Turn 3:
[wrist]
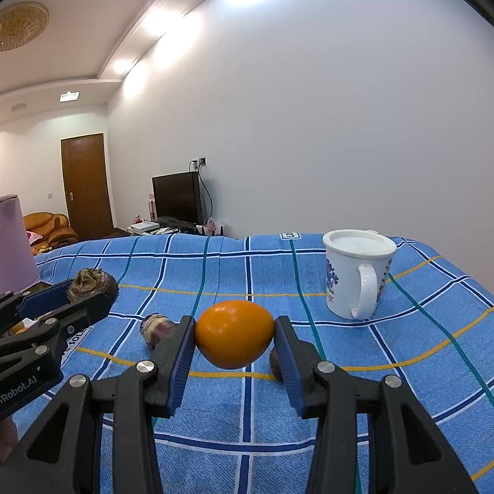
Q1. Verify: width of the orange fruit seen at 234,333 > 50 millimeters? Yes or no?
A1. No

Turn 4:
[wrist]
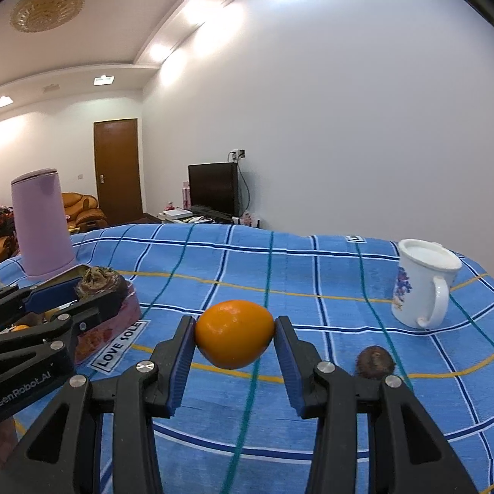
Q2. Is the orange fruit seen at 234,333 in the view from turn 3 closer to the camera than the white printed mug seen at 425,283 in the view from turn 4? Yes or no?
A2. Yes

